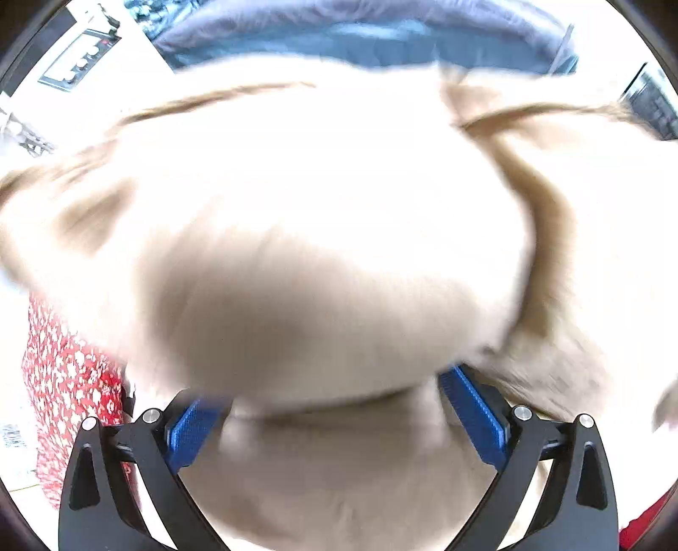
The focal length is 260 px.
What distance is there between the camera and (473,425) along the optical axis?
0.243 feet

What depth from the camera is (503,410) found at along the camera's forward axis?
2.61 inches

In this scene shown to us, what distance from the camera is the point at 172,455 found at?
51 millimetres

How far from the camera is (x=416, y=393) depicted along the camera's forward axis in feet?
0.37

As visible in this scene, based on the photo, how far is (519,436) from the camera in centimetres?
5.2

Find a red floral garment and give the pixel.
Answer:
[71, 381]

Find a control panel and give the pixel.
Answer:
[80, 59]

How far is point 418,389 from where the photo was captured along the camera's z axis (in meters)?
0.11

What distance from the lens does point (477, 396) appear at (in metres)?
0.08

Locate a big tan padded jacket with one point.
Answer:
(321, 237)

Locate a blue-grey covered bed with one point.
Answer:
(360, 30)

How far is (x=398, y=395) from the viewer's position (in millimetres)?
113

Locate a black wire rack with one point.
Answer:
(653, 106)
